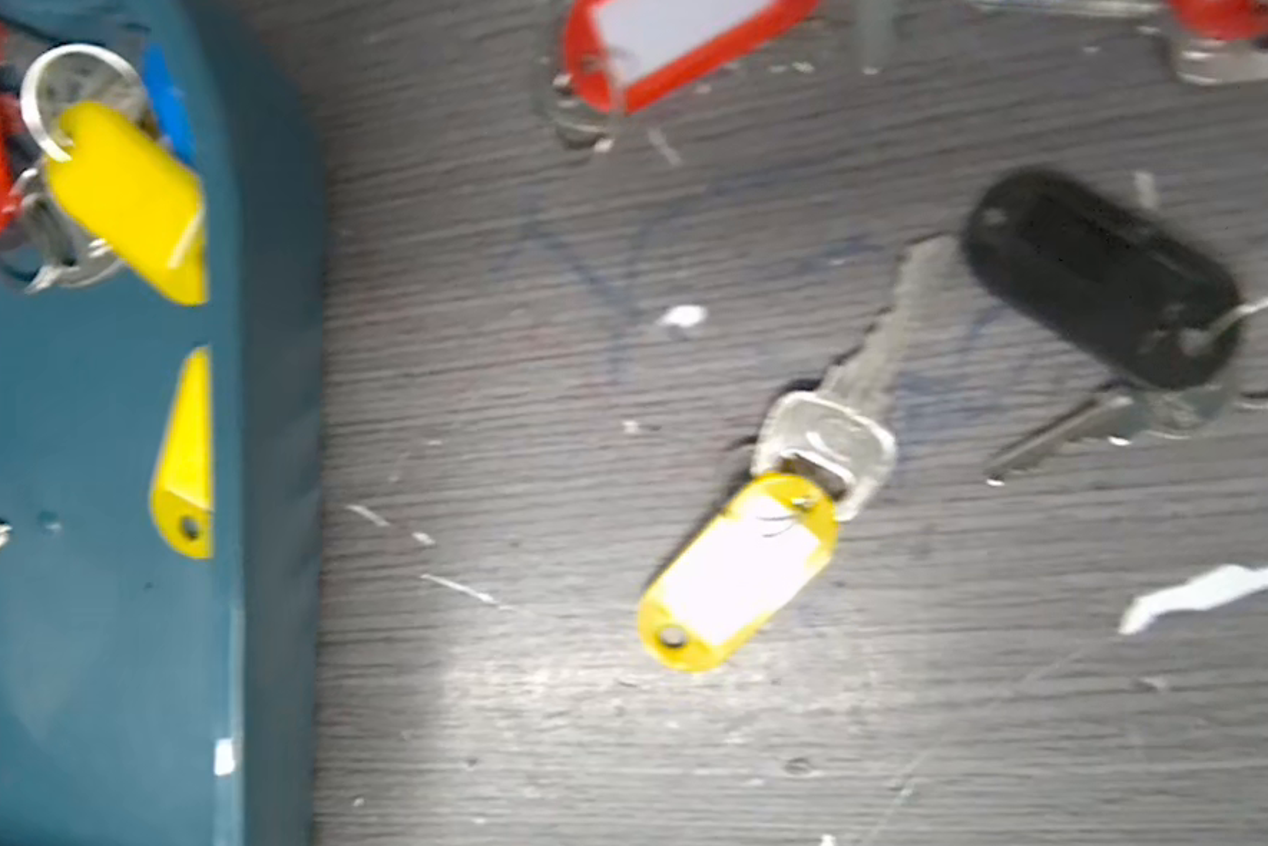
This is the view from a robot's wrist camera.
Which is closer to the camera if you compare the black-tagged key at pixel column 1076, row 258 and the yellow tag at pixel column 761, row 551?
black-tagged key
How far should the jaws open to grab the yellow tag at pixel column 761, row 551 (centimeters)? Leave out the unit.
2.2
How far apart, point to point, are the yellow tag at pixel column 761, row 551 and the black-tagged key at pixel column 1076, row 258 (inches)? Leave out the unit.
2.9
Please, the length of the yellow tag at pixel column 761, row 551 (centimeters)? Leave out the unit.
4.9
